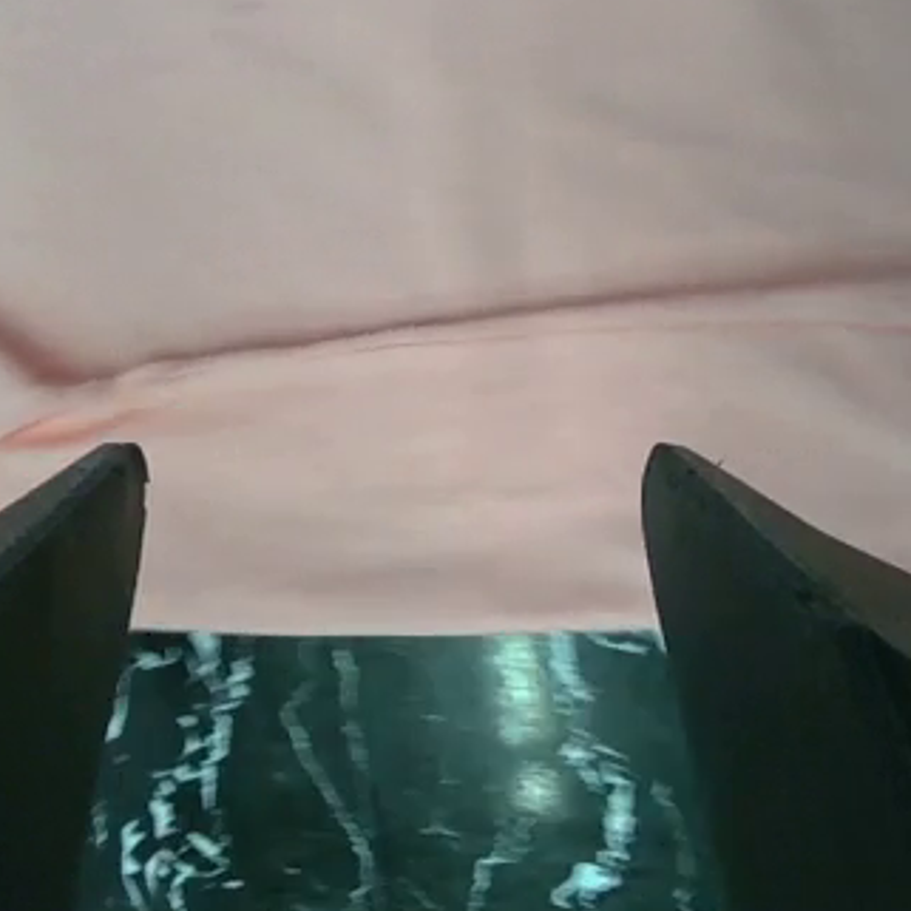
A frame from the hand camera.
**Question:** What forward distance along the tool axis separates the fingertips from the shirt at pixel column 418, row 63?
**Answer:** The shirt at pixel column 418, row 63 is 8 inches ahead.

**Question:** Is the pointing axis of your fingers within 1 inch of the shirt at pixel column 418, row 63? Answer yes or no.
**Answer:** no

